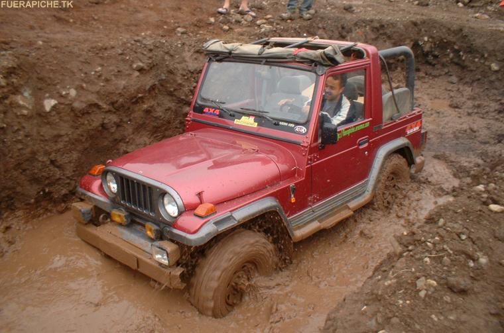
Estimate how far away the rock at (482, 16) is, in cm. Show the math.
Endpoints: (472, 15), (489, 17)
True span: about 37.3 cm
Span in the image = sqrt((489 - 472)^2 + (17 - 15)^2) = 17 px
Focal length: about 430 px
Distance = focal length * true span / span in the image = 430 * 37.3 / 17 = 943.5 cm
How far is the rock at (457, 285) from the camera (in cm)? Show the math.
Endpoints: (446, 283), (471, 285)
True span: about 19.1 cm
Span in the image = sqrt((471 - 446)^2 + (285 - 283)^2) = 25 px
Distance = focal length * true span / span in the image = 430 * 19.1 / 25 = 328.5 cm
